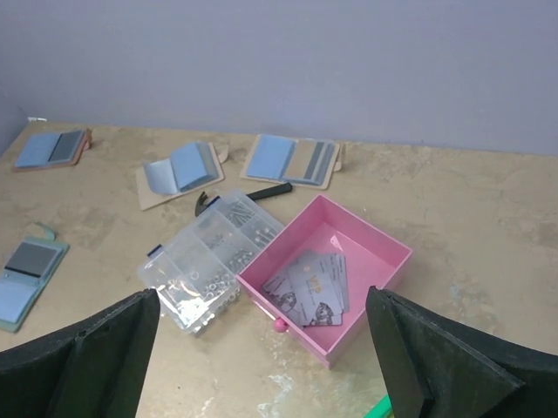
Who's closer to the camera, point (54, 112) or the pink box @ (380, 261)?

the pink box @ (380, 261)

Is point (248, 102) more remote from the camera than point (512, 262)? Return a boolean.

true

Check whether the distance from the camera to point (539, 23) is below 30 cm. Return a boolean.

false

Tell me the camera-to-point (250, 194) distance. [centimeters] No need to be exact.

64 cm

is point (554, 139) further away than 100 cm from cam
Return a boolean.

false

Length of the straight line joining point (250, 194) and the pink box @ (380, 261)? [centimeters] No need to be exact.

24 cm

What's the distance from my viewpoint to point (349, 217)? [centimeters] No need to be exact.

52 cm

